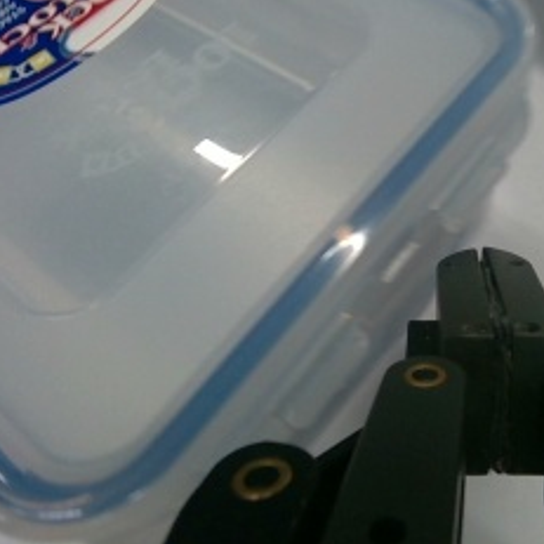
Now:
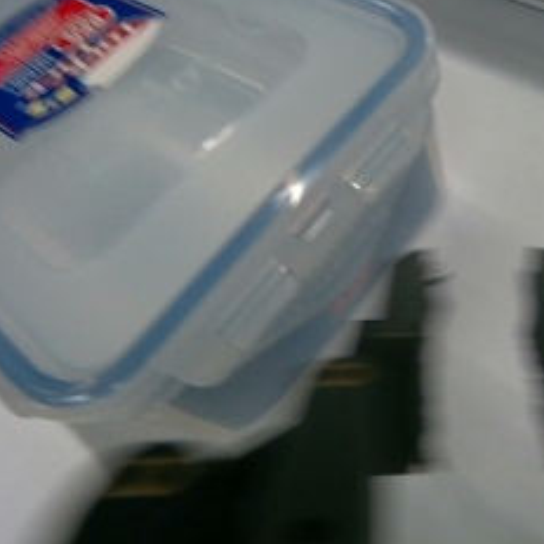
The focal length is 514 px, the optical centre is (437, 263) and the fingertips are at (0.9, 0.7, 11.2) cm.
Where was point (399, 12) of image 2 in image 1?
out of view
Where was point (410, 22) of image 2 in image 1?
[505, 8]
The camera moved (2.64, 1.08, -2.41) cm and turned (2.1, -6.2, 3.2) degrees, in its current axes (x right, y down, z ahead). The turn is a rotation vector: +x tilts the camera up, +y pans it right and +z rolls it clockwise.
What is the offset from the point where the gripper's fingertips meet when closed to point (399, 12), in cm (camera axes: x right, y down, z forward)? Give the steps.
Match in image 1: out of view, so can't triangulate
Estimated depth ~ 12.5 cm
Right of the camera = (x - centre x) * depth / focal length = (399 - 437) * 12.5 / 514 = -0.9 cm
Down from the camera = (y - centre y) * depth / focal length = (12 - 263) * 12.5 / 514 = -6.1 cm
From the fingertips = (right, down, depth) - fingertips = (-0.9, -6.1, 12.5) - (0.9, 0.7, 11.2) = (-1.8, -6.8, 1.3) cm
If I closed now, would that point be between the fingertips? no
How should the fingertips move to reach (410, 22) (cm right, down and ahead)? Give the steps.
Match in image 1: (505, 8)
Lens distortion: small
Without the rotation = (505, 8) rotated by (-2.1, 6.2, -3.2) degrees = (547, 22)
Shift in x = 547 - 410 = 137 px
Pixels from centre = 547 - 437 = 110 px
Depth = (focal length * move right - pixels from centre * move ahead) / shift = (514 * 2.64 - 110 * (-2.41)) / 137 = (1356.96 - (-265.1)) / 137 = 1622.06 / 137 = 11.8 cm
Right of the camera = (x - centre x) * depth / focal length = (410 - 437) * 11.8 / 514 = -0.6 cm
Down from the camera = (y - centre y) * depth / focal length = (22 - 263) * 11.8 / 514 = -5.5 cm
From the fingertips = (right, down, depth) - fingertips = (-0.6, -5.5, 11.8) - (0.9, 0.7, 11.2) = (-1.5, -6.2, 0.6) cm
If I closed now, would that point be between the fingertips? no
